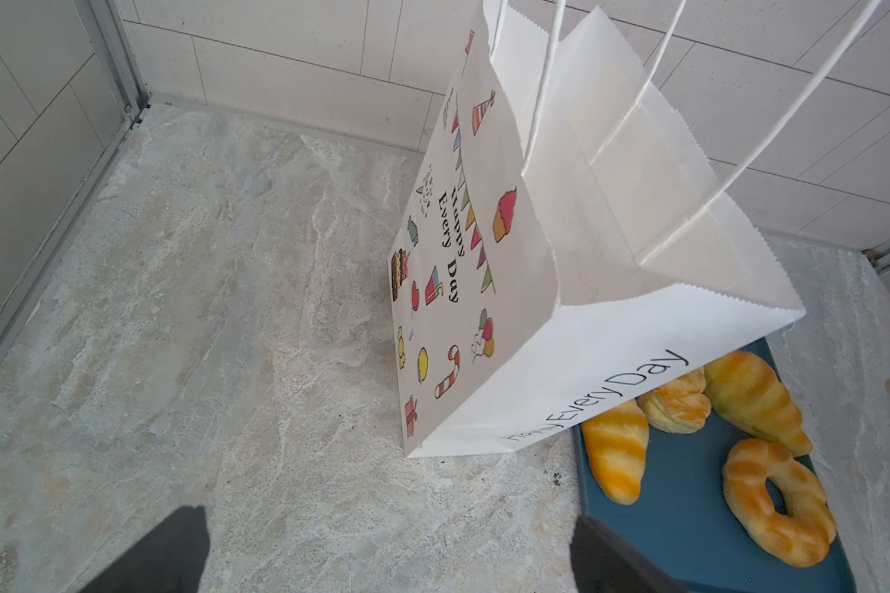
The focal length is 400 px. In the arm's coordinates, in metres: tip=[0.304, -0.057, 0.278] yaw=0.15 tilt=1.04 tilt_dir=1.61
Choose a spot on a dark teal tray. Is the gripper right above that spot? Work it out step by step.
Dark teal tray: pixel (679, 524)
Going straight down, the gripper lands at: (324, 555)
Offset right in the image ≈ 0.341 m
Offset up in the image ≈ 0.022 m
Image right, in the arm's axes = (cos(yaw), sin(yaw)) = (cos(0.15), sin(0.15)) = (0.989, 0.149)
Image up, in the arm's axes = (-sin(yaw), cos(yaw)) = (-0.149, 0.989)
Move = offset right × image right + offset up × image up = 0.341 × (0.989, 0.149) + 0.022 × (-0.149, 0.989) = (0.334, 0.073) m
New position = tip + move = (0.304, -0.057) + (0.334, 0.073) = (0.638, 0.016) m
Length of the move = √(0.334² + 0.073²) = 0.342 m
Lined up (within 0.02 m)? 0.342 ≥ 0.02, so no
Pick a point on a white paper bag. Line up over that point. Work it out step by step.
White paper bag: pixel (541, 329)
Going straight down, the gripper lands at: (324, 555)
Offset right in the image ≈ 0.068 m
Offset up in the image ≈ 0.068 m
Image right, in the arm's axes = (cos(yaw), sin(yaw)) = (cos(0.15), sin(0.15)) = (0.989, 0.149)
Image up, in the arm's axes = (-sin(yaw), cos(yaw)) = (-0.149, 0.989)
Move = offset right × image right + offset up × image up = 0.068 × (0.989, 0.149) + 0.068 × (-0.149, 0.989) = (0.057, 0.077) m
New position = tip + move = (0.304, -0.057) + (0.057, 0.077) = (0.361, 0.020) m
Length of the move = √(0.057² + 0.077²) = 0.096 m
Lined up already (within 0.02 m)? 0.096 ≥ 0.02, so no
